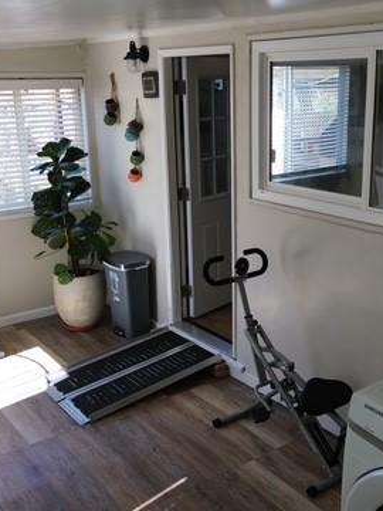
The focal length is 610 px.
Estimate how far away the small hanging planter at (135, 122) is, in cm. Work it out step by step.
Edges: (139, 100), (125, 138)
Actual size ≈ 30.8 cm
Size in pixels = √((139 − 125)² + (138 − 100)²) = 40 px
Distance from the camera = focal length × actual size / size in pixels = 610 × 30.8 / 40 = 469.7 cm
